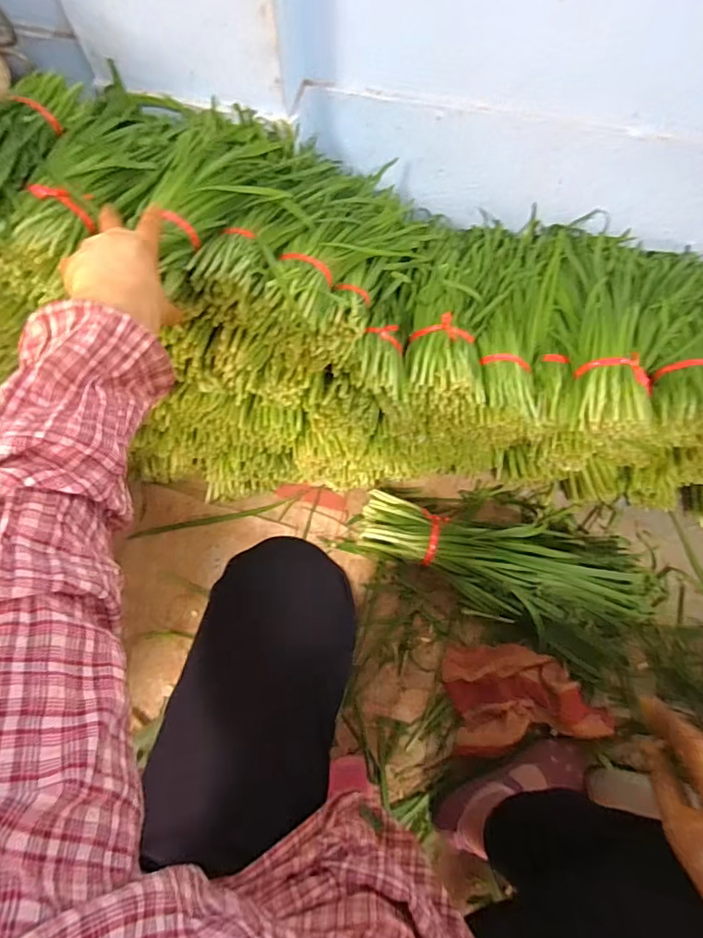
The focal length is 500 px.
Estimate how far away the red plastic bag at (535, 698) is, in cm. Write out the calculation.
Edges: (457, 716), (612, 716)
True size ≈ 23.9 cm
Size in the image = 612 - 457 = 155 px
Distance = focal length · true size / size in the image = 500 · 23.9 / 155 = 77.1 cm
